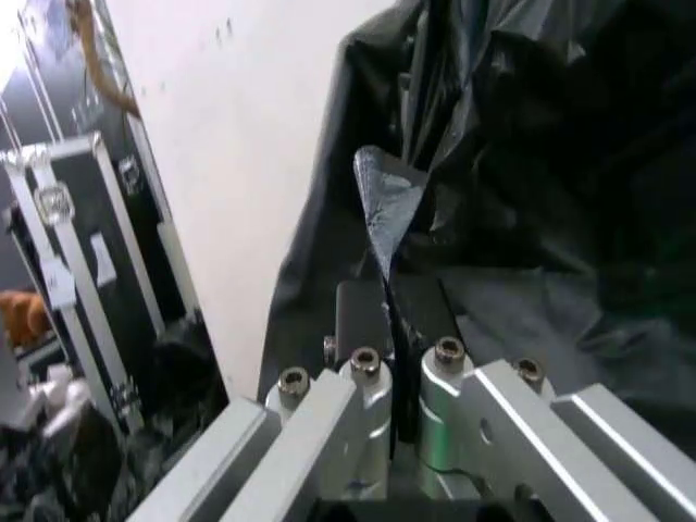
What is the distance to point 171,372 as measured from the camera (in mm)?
941

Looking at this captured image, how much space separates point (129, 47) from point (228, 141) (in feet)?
0.970

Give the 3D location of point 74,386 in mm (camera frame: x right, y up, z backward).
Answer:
(-1256, -421, -1618)

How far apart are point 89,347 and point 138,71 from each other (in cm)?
66.2

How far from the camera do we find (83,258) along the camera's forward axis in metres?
1.014

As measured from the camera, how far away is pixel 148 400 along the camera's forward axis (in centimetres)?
113.3

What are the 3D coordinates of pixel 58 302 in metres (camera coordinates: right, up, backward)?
(-0.799, -0.078, -0.969)

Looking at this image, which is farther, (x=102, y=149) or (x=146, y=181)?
(x=146, y=181)

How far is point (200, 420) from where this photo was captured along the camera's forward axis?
2.684ft

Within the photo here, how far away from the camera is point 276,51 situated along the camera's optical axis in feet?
1.647

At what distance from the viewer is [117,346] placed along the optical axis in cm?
107.7

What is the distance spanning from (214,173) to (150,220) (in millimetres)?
893

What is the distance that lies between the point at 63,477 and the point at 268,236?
0.722 metres

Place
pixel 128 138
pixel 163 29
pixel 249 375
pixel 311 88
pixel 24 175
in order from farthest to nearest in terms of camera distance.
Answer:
pixel 128 138 > pixel 24 175 > pixel 249 375 > pixel 163 29 > pixel 311 88

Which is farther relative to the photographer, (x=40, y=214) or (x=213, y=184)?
(x=40, y=214)

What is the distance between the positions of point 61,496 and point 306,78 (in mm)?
917

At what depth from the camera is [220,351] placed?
826 mm

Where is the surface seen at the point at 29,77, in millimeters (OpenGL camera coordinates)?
(-1529, 682, -1689)

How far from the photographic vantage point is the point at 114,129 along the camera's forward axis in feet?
4.559

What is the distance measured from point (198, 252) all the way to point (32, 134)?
1.828 meters

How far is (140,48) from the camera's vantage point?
0.679 meters

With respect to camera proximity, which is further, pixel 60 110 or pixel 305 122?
pixel 60 110

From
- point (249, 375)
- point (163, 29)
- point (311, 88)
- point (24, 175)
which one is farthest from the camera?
point (24, 175)
